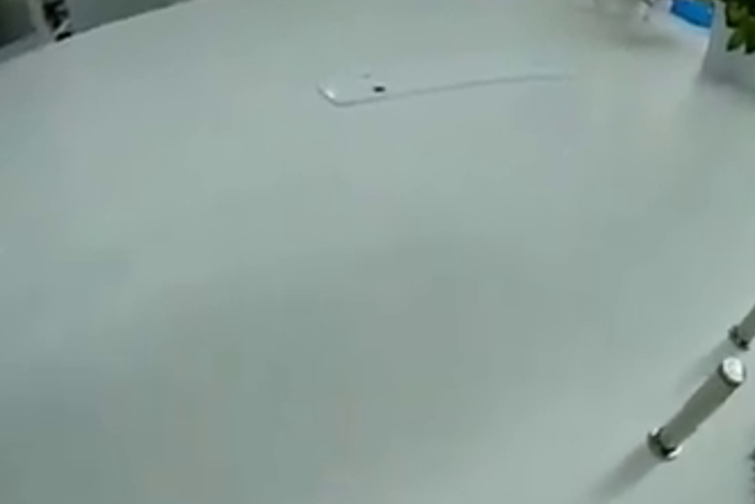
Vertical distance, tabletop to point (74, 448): 0.000 metres.
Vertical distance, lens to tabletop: 0.176 metres.
